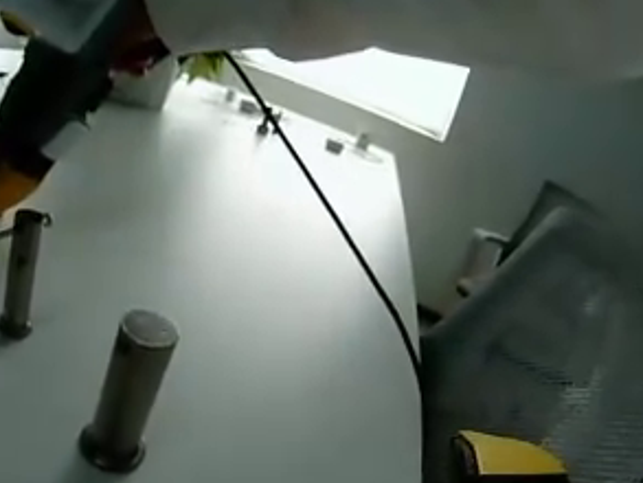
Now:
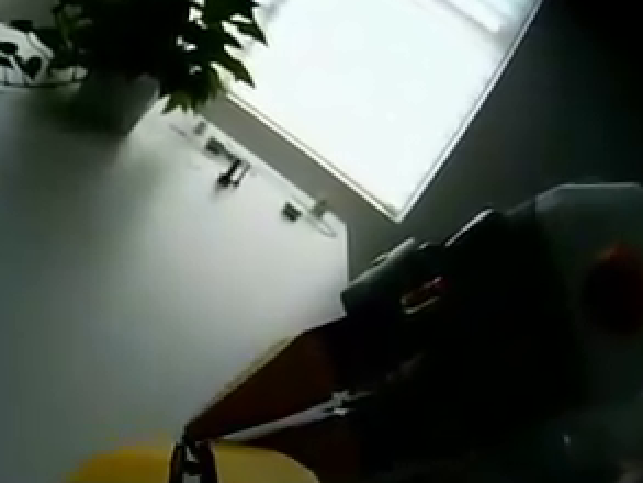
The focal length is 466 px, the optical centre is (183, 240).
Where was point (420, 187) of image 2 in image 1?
[454, 104]
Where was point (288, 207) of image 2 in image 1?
[330, 142]
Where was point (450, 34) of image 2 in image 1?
out of view
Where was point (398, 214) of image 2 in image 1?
[440, 133]
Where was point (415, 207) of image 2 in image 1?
[453, 124]
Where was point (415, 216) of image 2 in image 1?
[454, 131]
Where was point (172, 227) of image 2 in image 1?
[218, 164]
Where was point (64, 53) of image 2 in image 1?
hidden
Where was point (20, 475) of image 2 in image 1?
[116, 322]
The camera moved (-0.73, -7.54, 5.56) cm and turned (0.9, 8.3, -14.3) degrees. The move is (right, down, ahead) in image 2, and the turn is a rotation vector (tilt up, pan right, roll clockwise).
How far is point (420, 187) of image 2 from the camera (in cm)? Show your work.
In image 1: (454, 104)
Lens distortion: too large to triangulate
Depth ≈ 211.2 cm
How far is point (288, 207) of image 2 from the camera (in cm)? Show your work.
In image 1: (330, 142)
Lens distortion: too large to triangulate
Depth ≈ 120.1 cm
